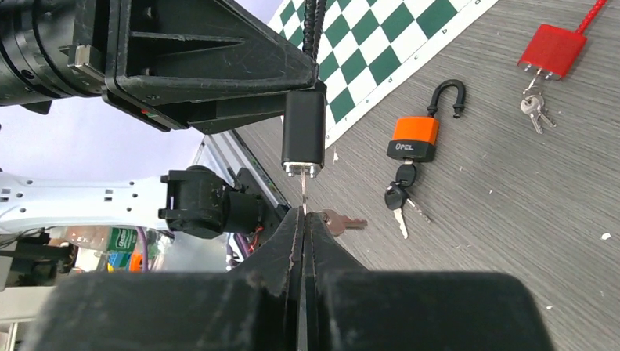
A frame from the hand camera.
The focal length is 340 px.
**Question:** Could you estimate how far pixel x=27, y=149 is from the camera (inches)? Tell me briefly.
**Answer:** Somewhere near 23.5 inches.

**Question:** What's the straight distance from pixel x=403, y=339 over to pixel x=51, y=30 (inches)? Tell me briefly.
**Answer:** Best guess: 8.2 inches.

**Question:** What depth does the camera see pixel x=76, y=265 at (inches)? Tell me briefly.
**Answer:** About 47.2 inches from the camera.

